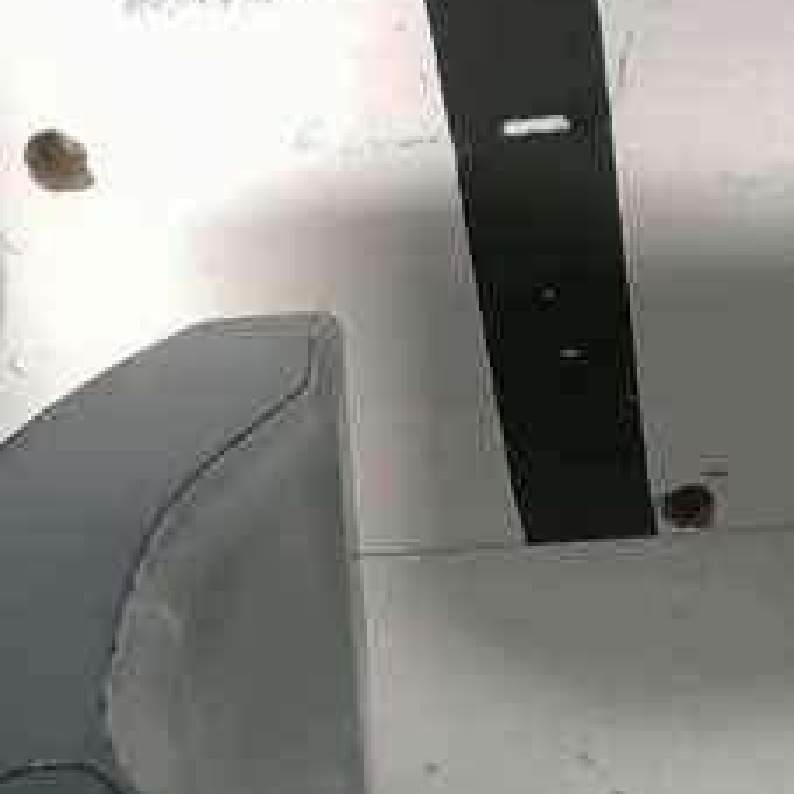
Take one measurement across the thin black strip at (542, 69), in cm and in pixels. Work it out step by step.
True size ≈ 2.0 cm
Edge pixels: (441, 81), (604, 63)
Size in pixels = √((604 − 441)² + (81 − 63)²) = 164 px
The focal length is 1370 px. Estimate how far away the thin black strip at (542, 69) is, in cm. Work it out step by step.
Distance = focal length × true size / size in pixels = 1370 × 2.0 / 164 = 16.7 cm
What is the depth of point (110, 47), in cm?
17.1
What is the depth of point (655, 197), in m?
0.175
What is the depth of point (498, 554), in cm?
21.4
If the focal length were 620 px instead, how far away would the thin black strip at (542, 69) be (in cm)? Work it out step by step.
Distance = focal length × true size / size in pixels = 620 × 2.0 / 164 = 7.6 cm
